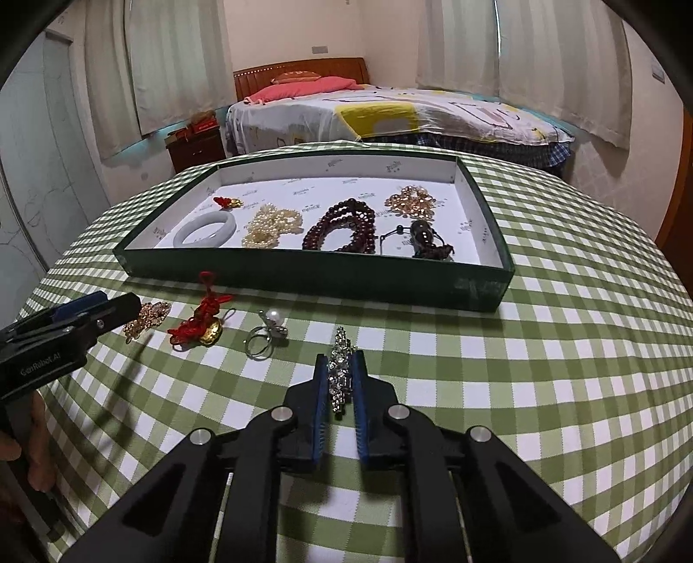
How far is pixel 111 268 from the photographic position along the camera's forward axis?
9.26 inches

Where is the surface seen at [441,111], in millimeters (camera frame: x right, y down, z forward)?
(281, -502, 550)

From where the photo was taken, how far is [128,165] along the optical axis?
162.9 cm

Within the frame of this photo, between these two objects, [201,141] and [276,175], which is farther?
[201,141]

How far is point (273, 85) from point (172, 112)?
90.6cm

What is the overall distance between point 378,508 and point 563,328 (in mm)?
154

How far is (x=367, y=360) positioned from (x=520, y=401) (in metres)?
0.08

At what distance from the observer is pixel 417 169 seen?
0.28m

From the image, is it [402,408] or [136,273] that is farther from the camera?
[136,273]

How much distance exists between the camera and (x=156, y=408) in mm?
117

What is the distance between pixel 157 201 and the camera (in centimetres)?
37.4

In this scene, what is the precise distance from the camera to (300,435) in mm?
70

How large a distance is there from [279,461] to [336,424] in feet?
0.17

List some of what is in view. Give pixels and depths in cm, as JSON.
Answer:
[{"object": "bed", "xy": [390, 113], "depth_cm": 50.3}, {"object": "silver rhinestone brooch", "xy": [340, 375], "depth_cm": 12.1}]

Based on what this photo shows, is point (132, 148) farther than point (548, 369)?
Yes

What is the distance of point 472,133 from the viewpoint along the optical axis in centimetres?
61.5

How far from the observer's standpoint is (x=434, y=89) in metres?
1.46

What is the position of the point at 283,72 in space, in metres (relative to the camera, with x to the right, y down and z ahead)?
(-0.490, -2.063, 1.741)
